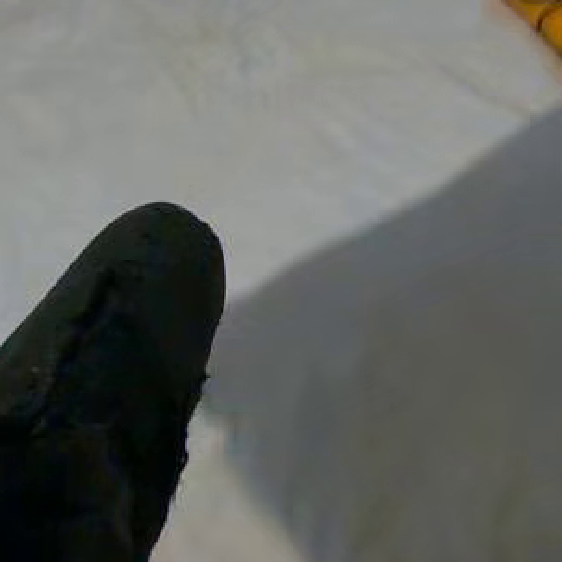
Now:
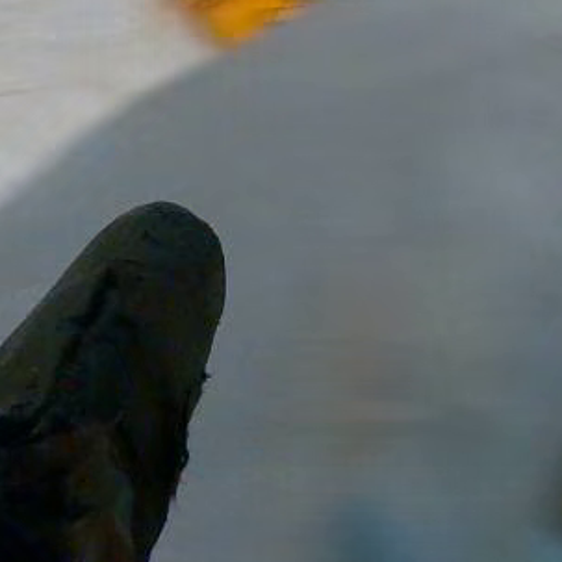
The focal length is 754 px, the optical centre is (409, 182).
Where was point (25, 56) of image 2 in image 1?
[381, 41]
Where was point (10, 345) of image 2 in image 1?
on the gripper
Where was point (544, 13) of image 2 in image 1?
out of view
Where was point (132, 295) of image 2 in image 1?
on the gripper
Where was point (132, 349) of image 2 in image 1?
on the gripper
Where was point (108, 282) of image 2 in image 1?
on the gripper
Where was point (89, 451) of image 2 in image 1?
on the gripper
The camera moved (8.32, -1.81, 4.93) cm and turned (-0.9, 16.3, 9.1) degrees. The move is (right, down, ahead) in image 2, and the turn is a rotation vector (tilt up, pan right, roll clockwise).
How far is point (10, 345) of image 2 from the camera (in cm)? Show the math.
Same point in image 1: it moves with the camera, so can't triangulate
Depth ≈ 6.8 cm
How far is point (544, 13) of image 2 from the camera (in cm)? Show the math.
Same point in image 1: out of view, so can't triangulate
Depth ≈ 30.4 cm
